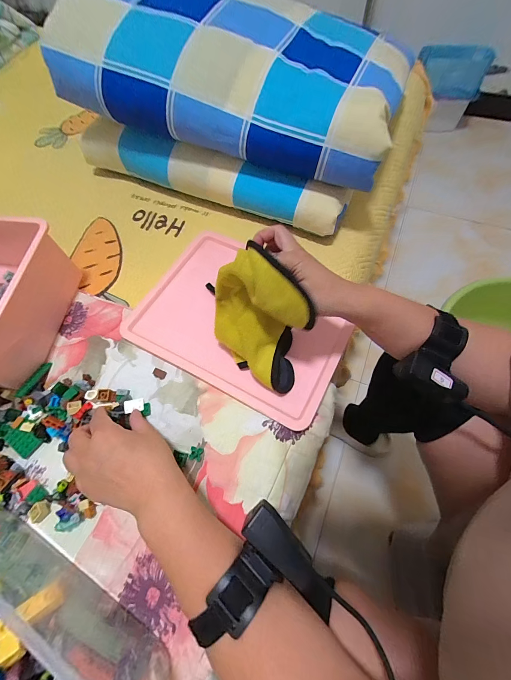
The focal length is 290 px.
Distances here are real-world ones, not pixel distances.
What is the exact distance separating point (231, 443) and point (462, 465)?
306 mm

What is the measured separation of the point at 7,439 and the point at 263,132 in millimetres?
548

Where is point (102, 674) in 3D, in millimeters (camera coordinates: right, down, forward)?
(-136, 298, 260)

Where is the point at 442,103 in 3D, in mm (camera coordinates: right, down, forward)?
(687, -873, 1075)

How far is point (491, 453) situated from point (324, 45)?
62.1cm

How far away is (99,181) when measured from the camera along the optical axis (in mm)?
601

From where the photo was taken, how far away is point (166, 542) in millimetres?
254

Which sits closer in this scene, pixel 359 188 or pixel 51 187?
pixel 359 188

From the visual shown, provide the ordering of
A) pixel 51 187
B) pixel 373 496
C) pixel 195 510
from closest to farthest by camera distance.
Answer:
pixel 195 510 → pixel 51 187 → pixel 373 496

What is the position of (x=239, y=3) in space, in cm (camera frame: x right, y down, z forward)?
(-2.5, -50.9, 44.1)

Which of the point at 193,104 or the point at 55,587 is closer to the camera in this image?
the point at 55,587

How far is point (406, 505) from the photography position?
0.726 meters

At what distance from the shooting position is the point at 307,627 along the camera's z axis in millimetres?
238

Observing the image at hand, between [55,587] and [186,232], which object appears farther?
[186,232]

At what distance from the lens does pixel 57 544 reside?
0.331 meters

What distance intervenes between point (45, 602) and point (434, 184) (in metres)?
1.638

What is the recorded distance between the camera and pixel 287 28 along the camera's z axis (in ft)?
1.413

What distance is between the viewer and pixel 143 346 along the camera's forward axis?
428 mm

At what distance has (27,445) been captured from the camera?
1.274ft

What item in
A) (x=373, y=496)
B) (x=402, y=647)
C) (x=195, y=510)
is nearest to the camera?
(x=195, y=510)

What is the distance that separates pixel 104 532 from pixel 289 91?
644mm

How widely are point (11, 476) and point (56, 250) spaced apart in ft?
1.038

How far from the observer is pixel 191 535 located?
0.844ft
